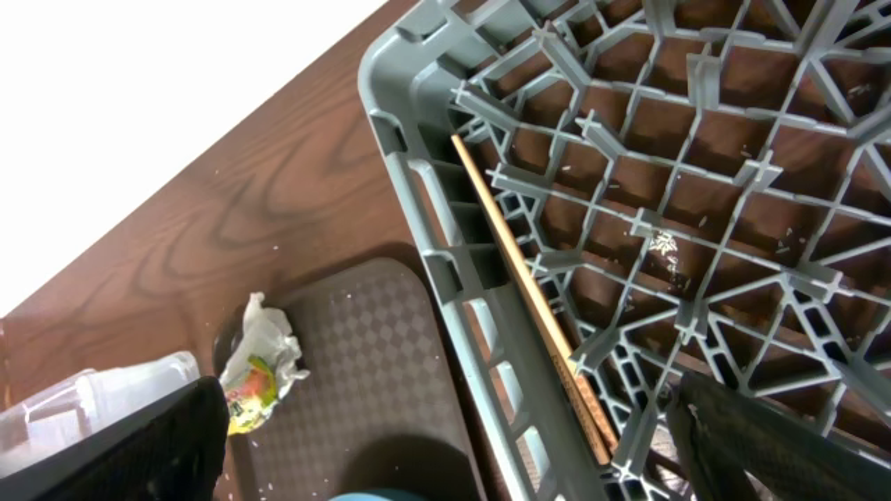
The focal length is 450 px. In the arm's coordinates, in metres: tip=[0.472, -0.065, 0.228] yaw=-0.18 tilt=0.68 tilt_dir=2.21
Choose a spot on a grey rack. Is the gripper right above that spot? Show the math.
Grey rack: pixel (453, 46)
Where the gripper would land: (621, 308)
Gap right in the image ≈ -0.096 m
Gap up in the image ≈ 0.170 m
Image right, in the arm's axes = (cos(yaw), sin(yaw)) = (cos(-0.18), sin(-0.18)) = (0.984, -0.179)
Image up, in the arm's axes = (-sin(yaw), cos(yaw)) = (0.179, 0.984)
Move = gap right · image right + gap up · image up = -0.096 · (0.984, -0.179) + 0.170 · (0.179, 0.984) = (-0.064, 0.184) m
New position = tip + move = (0.472, -0.065) + (-0.064, 0.184) = (0.408, 0.119) m
Distance to move = √((-0.064)² + 0.184²) = 0.195 m
Lined up (within 0.02 m)? 0.195 ≥ 0.02, so no
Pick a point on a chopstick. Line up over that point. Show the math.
Chopstick: pixel (586, 404)
Where the gripper would land: (621, 308)
Gap right in the image ≈ -0.020 m
Gap up in the image ≈ -0.064 m
Image right, in the arm's axes = (cos(yaw), sin(yaw)) = (cos(-0.18), sin(-0.18)) = (0.984, -0.179)
Image up, in the arm's axes = (-sin(yaw), cos(yaw)) = (0.179, 0.984)
Move = gap right · image right + gap up · image up = -0.020 · (0.984, -0.179) + (-0.064) · (0.179, 0.984) = (-0.031, -0.059) m
New position = tip + move = (0.472, -0.065) + (-0.031, -0.059) = (0.441, -0.124) m
Distance to move = √((-0.031)² + (-0.059)²) = 0.067 m
Lined up before the move (within 0.02 m)? 0.067 ≥ 0.02, so no
